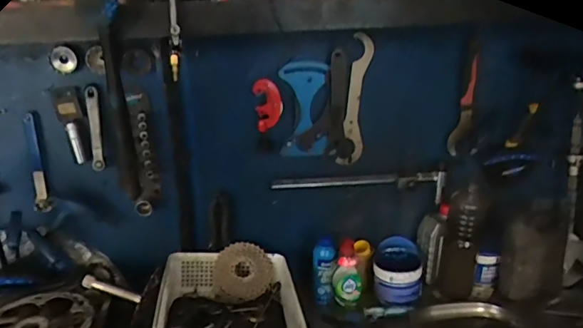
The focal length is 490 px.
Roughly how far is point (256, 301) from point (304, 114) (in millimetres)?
395

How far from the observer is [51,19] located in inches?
26.54

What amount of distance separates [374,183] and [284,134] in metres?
0.227

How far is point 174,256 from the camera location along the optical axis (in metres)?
1.028

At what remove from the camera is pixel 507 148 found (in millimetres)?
1065

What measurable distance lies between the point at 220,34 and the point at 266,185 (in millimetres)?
342

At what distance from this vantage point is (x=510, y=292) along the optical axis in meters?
1.090

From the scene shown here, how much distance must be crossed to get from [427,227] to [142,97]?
0.654 meters

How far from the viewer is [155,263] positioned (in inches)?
40.06

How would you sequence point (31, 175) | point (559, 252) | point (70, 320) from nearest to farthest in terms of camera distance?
point (70, 320), point (31, 175), point (559, 252)

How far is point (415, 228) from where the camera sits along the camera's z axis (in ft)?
3.670

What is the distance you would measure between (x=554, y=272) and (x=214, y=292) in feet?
2.358

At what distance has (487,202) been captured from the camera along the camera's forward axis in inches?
40.10

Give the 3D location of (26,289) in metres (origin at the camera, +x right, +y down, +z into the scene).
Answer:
(-0.515, 0.245, 0.957)

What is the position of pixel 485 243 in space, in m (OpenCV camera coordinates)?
(0.400, 0.164, 1.015)

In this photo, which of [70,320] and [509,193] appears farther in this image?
[509,193]

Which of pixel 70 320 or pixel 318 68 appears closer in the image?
pixel 70 320

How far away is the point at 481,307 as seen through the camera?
0.990m

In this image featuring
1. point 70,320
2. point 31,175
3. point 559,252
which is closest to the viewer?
point 70,320

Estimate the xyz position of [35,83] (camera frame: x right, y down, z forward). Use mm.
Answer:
(-465, -147, 892)

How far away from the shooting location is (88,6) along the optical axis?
24.27 inches

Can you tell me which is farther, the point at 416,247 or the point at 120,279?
the point at 416,247

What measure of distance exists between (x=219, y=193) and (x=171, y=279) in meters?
0.207
